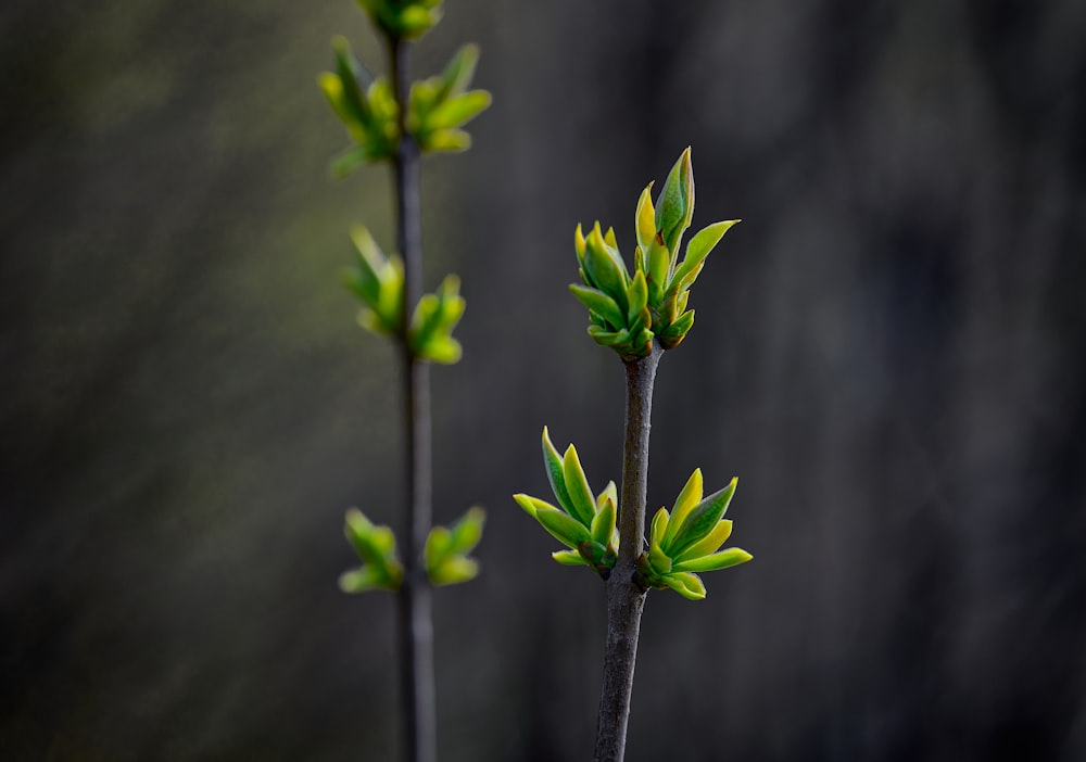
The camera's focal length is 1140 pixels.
Operator: How far should the jaws open to grab the green leaf bud seen at <676, 205>?
Robot: around 4 millimeters
Operator: Sanity check: how long is the green leaf bud seen at <676, 205> really?
Robot: around 15 millimeters
Operator: How far from the camera would you say the green leaf bud seen at <676, 205> is?
Robot: around 134 millimeters
